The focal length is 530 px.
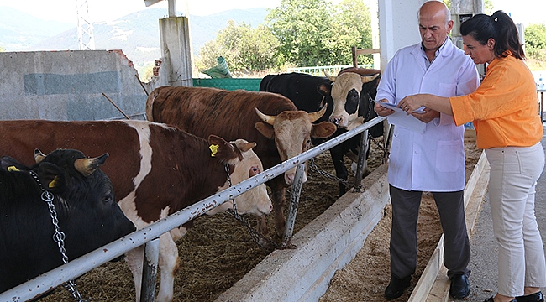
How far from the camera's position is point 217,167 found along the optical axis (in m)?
4.06

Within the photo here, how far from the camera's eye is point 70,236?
2344mm

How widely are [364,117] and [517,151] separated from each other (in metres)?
3.72

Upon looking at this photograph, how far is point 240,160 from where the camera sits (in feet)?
13.5

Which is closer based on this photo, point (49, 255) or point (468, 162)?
point (49, 255)

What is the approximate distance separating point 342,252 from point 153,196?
151 centimetres

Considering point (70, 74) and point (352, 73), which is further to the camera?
point (70, 74)

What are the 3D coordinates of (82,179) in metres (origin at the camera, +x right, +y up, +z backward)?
(-0.86, -0.13, -2.38)

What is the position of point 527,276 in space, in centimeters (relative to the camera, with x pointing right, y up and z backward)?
(161, -79, -333)

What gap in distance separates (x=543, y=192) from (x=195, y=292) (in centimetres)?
443

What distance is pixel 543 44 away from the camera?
113 ft

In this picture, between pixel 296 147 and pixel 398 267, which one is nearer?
pixel 398 267

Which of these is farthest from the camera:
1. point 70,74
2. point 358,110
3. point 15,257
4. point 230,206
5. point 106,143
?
point 70,74

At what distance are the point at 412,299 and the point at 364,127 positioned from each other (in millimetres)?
1842

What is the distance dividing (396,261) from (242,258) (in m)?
1.43

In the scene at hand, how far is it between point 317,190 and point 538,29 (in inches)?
1459

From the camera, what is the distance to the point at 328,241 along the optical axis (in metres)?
3.86

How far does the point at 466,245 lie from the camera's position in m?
3.59

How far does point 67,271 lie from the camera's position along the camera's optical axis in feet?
5.00

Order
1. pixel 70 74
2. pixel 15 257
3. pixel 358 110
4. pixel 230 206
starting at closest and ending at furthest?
pixel 15 257 < pixel 230 206 < pixel 358 110 < pixel 70 74

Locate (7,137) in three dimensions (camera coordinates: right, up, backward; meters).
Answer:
(-1.66, 0.08, -3.29)

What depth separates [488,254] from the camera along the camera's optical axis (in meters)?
4.30

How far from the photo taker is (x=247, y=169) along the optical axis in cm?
411
